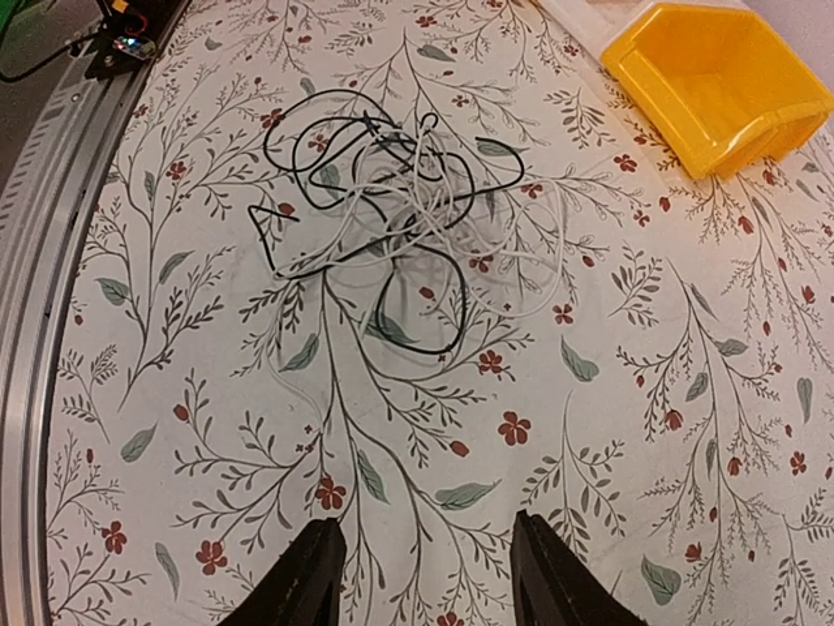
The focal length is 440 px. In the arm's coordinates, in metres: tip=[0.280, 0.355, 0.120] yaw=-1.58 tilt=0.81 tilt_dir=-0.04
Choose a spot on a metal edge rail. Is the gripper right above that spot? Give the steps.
Metal edge rail: pixel (47, 202)
Going straight down, the gripper lands at: (416, 505)
Error right in the image ~ -0.290 m
Error up in the image ~ 0.193 m
Image right, in the arm's axes = (cos(yaw), sin(yaw)) = (cos(-1.58), sin(-1.58)) = (-0.009, -1.000)
Image up, in the arm's axes = (-sin(yaw), cos(yaw)) = (1.000, -0.009)
Move = error right * image right + error up * image up = -0.290 * (-0.009, -1.000) + 0.193 * (1.000, -0.009) = (0.196, 0.288) m
Goal = tip + move = (0.280, 0.355) + (0.196, 0.288) = (0.476, 0.643) m
Length of the move = sqrt(0.196**2 + 0.288**2) = 0.348 m
Lined up (within 0.02 m)? 0.348 >= 0.02, so no
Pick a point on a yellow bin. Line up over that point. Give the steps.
Yellow bin: pixel (727, 94)
Going straight down, the gripper lands at: (416, 505)
Error right in the image ~ 0.293 m
Error up in the image ~ 0.308 m
Image right, in the arm's axes = (cos(yaw), sin(yaw)) = (cos(-1.58), sin(-1.58)) = (-0.009, -1.000)
Image up, in the arm's axes = (-sin(yaw), cos(yaw)) = (1.000, -0.009)
Move = error right * image right + error up * image up = 0.293 * (-0.009, -1.000) + 0.308 * (1.000, -0.009) = (0.305, -0.296) m
Goal = tip + move = (0.280, 0.355) + (0.305, -0.296) = (0.585, 0.059) m
Length of the move = sqrt(0.305**2 + (-0.296)**2) = 0.425 m
Already lined up (within 0.02 m)? 0.425 >= 0.02, so no
